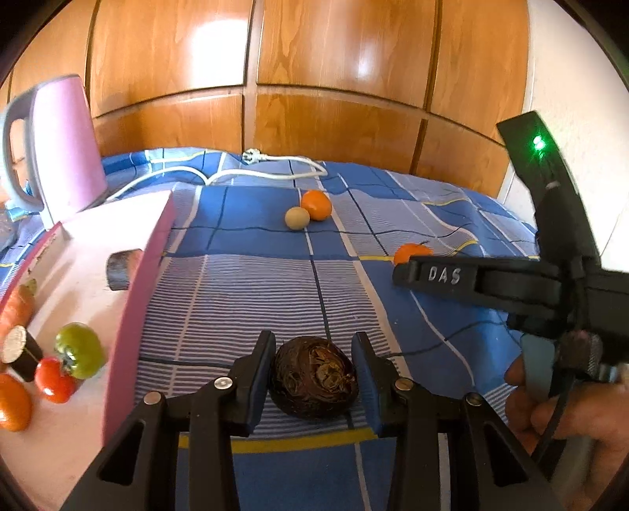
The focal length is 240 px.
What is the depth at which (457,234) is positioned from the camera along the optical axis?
0.889ft

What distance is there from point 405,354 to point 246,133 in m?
0.465

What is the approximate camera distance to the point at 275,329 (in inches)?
5.82

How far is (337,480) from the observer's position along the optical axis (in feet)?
0.260

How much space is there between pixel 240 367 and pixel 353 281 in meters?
0.129

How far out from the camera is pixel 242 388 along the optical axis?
74mm

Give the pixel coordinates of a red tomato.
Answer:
[53, 379]

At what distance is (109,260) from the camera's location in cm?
12.7

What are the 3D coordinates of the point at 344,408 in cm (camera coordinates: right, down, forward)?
(1.4, 5.9, 9.3)

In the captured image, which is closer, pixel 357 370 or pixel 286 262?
pixel 357 370

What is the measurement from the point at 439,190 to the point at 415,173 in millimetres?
108

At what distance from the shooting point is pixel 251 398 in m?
0.071

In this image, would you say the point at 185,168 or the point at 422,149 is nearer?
the point at 185,168

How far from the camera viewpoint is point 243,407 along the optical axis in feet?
0.220

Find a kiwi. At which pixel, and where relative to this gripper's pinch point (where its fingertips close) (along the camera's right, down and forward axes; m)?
(297, 217), offset (-0.015, -0.092, 0.113)

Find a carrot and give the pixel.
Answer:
[18, 311]

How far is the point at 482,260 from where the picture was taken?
7.3cm

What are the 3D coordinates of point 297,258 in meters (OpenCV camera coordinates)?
(-0.013, -0.013, 0.212)

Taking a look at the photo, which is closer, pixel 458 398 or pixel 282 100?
pixel 458 398

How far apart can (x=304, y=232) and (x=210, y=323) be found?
0.464 feet

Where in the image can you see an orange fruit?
(14, 407)

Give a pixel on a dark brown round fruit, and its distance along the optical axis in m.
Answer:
(313, 380), 0.092 m

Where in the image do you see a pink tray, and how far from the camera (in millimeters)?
(134, 315), 113 millimeters
